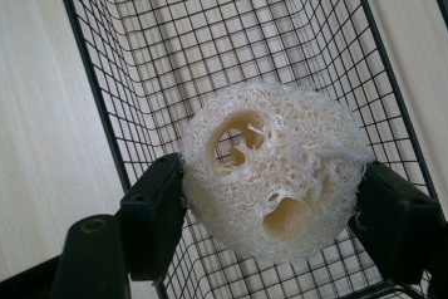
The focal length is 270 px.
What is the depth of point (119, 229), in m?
0.06
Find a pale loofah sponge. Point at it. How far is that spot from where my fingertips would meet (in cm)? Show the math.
Where the fingertips would meet: pixel (259, 171), depth ≈ 11.2 cm
Pale loofah sponge: pixel (272, 199), depth ≈ 8.0 cm
Ahead = object depth − fingertip depth = 8.0 − 11.2 = -3.2 cm
Right of the fingertips ≈ 0.1 cm
Down from the fingertips ≈ 0.6 cm
Total distance = √(ahead² + right² + down²) = √((-3.2)² + 0.1² + 0.6²) = 3.3 cm
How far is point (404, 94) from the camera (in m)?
0.22
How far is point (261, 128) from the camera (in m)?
0.08
